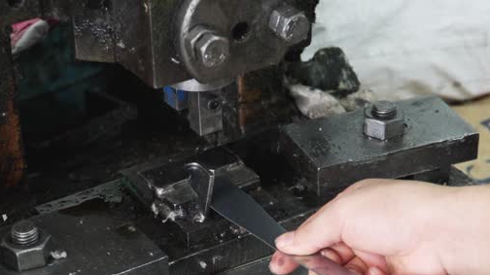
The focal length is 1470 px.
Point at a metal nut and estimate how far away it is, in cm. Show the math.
Location: (26, 253)
Endpoints: (2, 257), (50, 249)
Size in pixels = sqrt((50 - 2)^2 + (257 - 249)^2) = 49 px
True size: about 2.9 cm
Distance from the camera = focal length * true size / size in pixels = 1470 * 2.9 / 49 = 87.0 cm
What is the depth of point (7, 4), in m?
0.81
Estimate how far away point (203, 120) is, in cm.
91.8
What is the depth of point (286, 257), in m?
0.91
